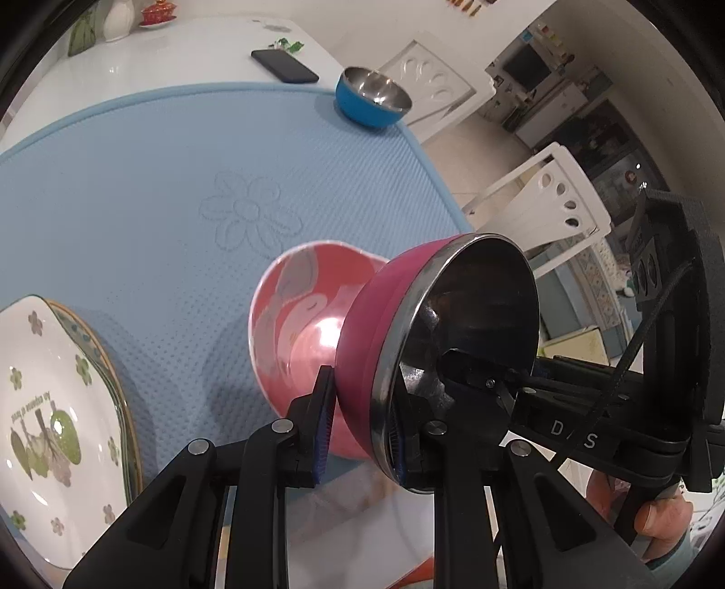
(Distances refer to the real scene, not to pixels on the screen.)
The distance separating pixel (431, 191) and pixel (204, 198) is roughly 292 mm.
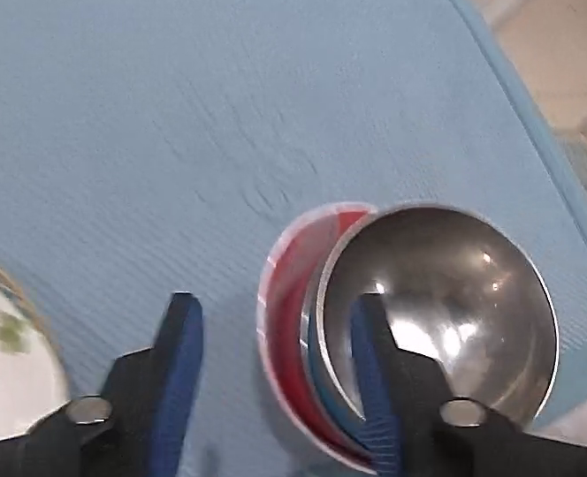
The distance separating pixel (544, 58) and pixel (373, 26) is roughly 1772 mm.
